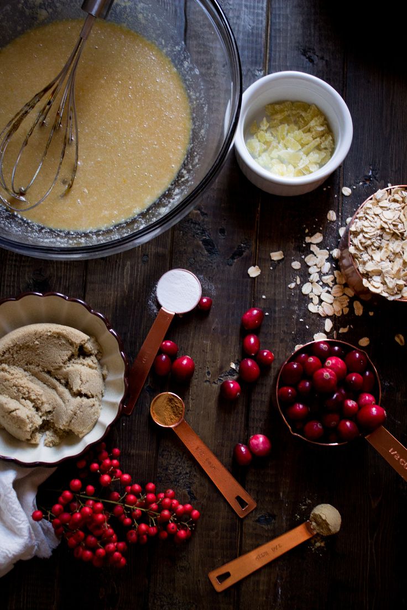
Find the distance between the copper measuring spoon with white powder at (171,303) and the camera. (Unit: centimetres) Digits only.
65.5
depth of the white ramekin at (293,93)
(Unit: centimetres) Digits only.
65.9
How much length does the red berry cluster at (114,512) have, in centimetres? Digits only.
12.5
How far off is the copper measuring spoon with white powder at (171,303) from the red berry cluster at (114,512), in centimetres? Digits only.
16.9
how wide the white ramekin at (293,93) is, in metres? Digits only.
0.090
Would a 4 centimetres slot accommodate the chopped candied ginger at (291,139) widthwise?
no
